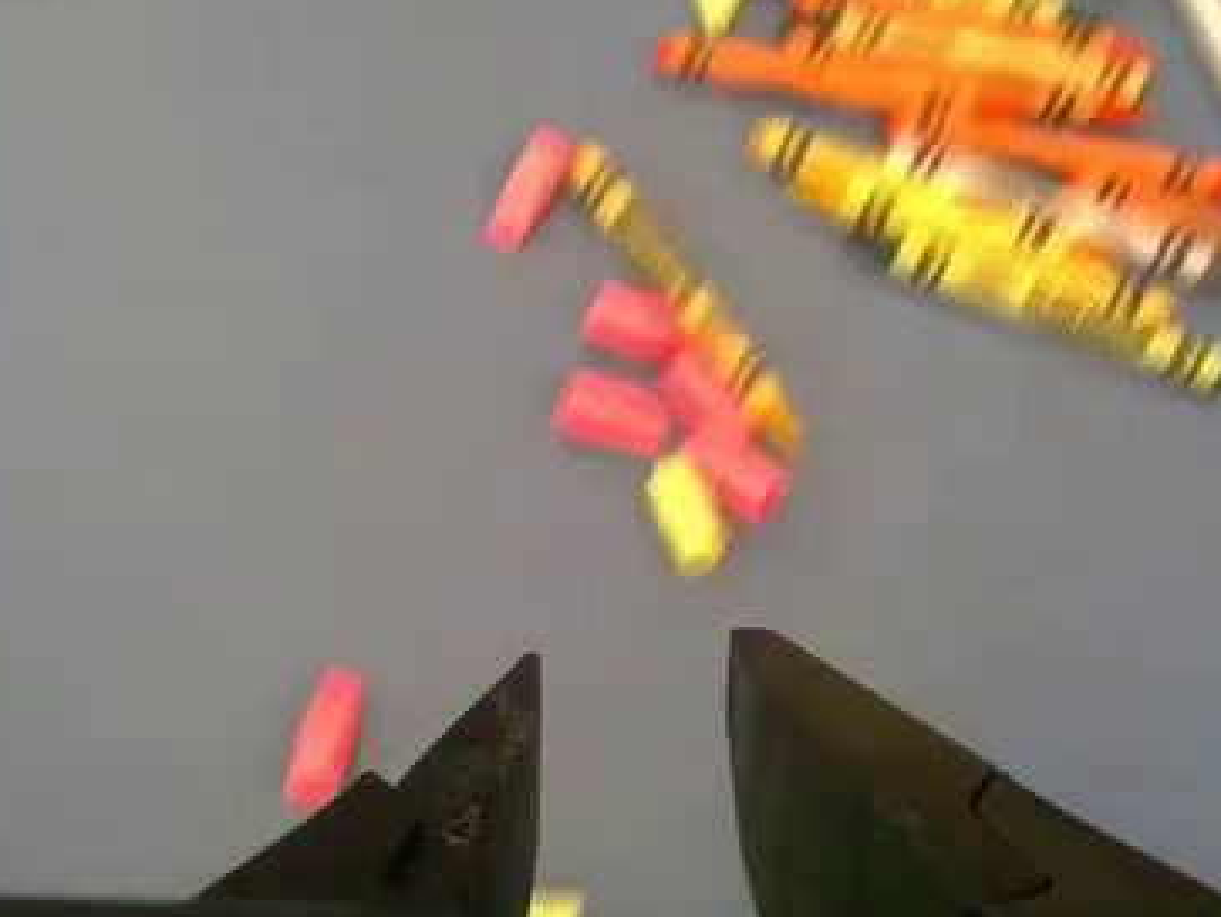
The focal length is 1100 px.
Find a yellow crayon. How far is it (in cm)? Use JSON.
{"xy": [612, 200], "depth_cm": 26.7}
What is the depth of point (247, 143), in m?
0.282
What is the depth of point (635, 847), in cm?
22.8
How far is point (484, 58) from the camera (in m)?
0.288
